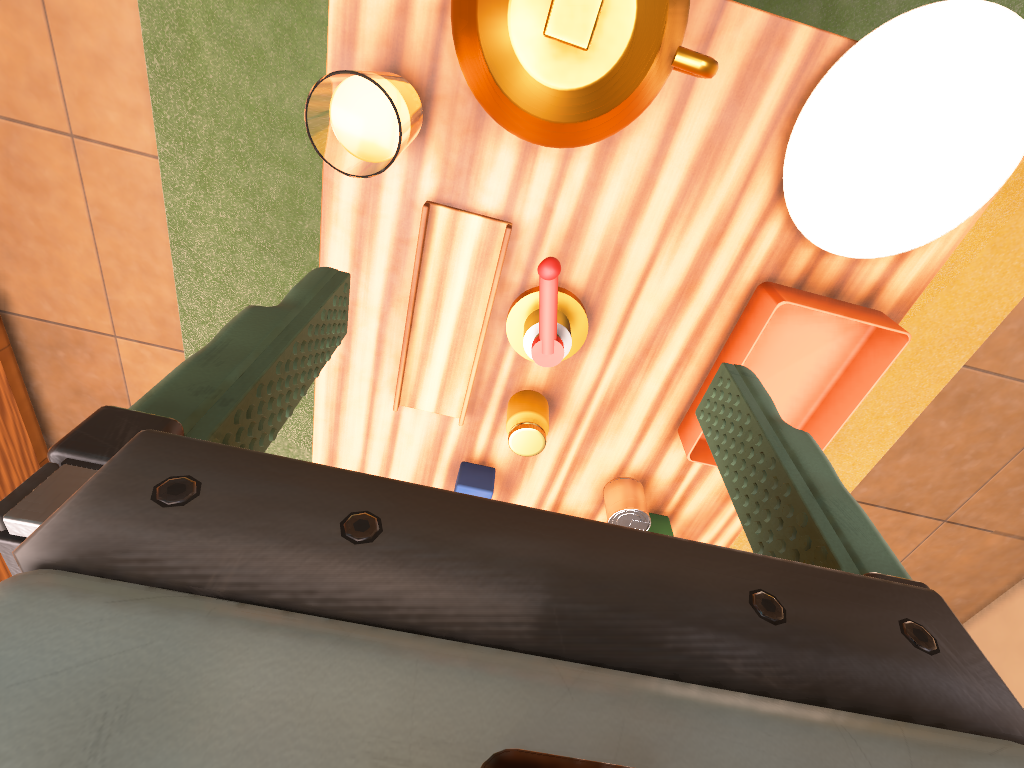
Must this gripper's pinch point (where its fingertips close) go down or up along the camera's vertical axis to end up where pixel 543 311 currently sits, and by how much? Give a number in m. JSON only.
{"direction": "up", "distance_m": 0.060}

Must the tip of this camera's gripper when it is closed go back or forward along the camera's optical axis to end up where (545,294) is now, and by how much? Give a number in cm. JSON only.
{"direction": "forward", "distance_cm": 33.2}

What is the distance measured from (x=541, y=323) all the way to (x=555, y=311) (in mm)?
19

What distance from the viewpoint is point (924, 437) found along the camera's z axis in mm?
1567

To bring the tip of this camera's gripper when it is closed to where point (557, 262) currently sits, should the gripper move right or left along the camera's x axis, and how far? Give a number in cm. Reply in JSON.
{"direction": "right", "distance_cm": 3.5}

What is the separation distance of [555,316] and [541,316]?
1.4 cm

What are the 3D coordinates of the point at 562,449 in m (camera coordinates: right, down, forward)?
(0.068, 0.089, 0.688)

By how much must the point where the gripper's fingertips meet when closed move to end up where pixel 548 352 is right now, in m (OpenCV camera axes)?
(0.031, -0.021, 0.367)

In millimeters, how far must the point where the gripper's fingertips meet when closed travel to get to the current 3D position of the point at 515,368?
467

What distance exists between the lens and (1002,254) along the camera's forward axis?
4.042 feet

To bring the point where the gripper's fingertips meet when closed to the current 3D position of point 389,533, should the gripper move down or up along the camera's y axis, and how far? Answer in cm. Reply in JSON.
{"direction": "down", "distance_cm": 2.8}

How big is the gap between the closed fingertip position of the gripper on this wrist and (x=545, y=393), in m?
0.487

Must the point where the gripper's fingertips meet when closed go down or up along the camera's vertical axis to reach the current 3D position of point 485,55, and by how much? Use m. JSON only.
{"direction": "up", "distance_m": 0.211}

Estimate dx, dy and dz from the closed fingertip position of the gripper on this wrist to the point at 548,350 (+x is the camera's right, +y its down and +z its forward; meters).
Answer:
(0.031, -0.023, 0.365)

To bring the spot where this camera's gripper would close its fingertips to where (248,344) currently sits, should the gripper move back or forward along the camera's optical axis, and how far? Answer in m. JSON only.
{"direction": "back", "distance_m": 0.050}

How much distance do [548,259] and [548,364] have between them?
0.383 ft

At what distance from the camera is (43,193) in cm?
126.4

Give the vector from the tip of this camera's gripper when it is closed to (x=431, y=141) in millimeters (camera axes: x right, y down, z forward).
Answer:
(-83, -219, 330)

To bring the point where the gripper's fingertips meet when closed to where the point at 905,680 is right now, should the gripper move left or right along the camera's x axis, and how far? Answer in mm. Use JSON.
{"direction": "right", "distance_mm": 39}

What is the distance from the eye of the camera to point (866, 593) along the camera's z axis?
6.9 centimetres
